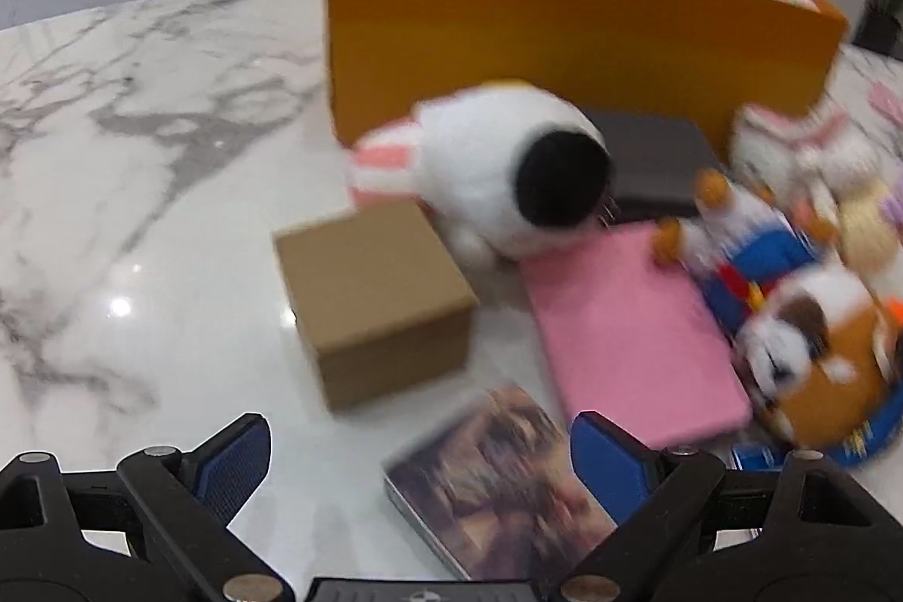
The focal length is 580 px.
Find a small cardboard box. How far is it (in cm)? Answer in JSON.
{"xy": [372, 303], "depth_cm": 19.5}
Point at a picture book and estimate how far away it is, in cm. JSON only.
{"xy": [499, 496], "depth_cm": 16.9}
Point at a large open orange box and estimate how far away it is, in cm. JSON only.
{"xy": [574, 26], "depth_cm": 25.7}
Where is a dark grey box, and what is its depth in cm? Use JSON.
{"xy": [650, 155], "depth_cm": 26.8}
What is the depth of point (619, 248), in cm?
23.9
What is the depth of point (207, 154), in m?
0.328
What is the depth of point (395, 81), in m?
0.285
